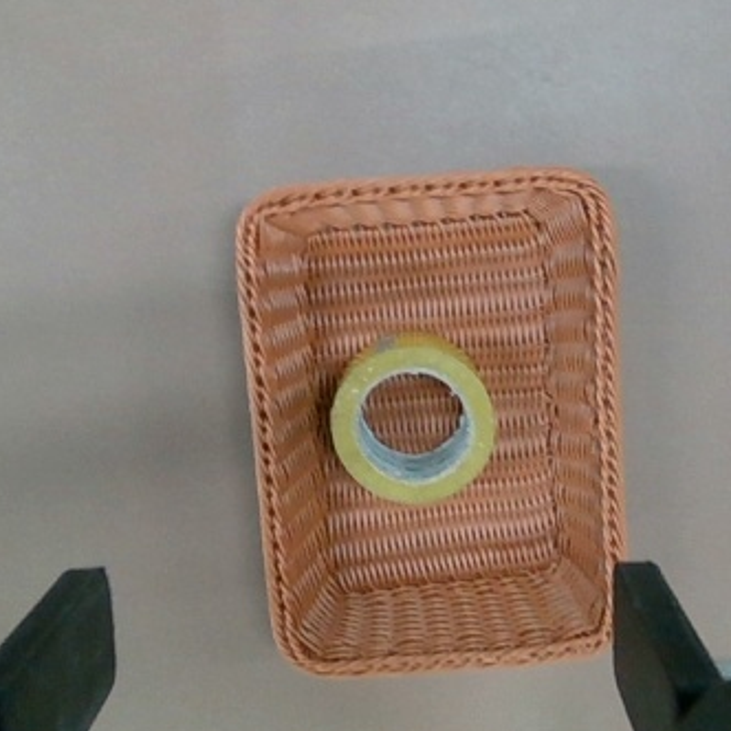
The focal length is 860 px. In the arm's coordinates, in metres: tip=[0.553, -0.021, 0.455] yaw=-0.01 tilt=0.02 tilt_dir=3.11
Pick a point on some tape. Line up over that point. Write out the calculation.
Tape: pixel (401, 476)
Going straight down, the gripper lands at: (413, 280)
Gap right in the image ≈ -0.009 m
Gap up in the image ≈ -0.133 m
Image right, in the arm's axes = (cos(yaw), sin(yaw)) = (cos(-0.01), sin(-0.01)) = (1.000, -0.010)
Image up, in the arm's axes = (-sin(yaw), cos(yaw)) = (0.010, 1.000)
Move = gap right * image right + gap up * image up = -0.009 * (1.000, -0.010) + (-0.133) * (0.010, 1.000) = (-0.010, -0.133) m
Target = tip + move = (0.553, -0.021) + (-0.010, -0.133) = (0.543, -0.154) m
Distance to move = sqrt((-0.010)^2 + (-0.133)^2) = 0.133 m
Lined up to begin with (within 0.02 m)? 0.133 >= 0.02, so no
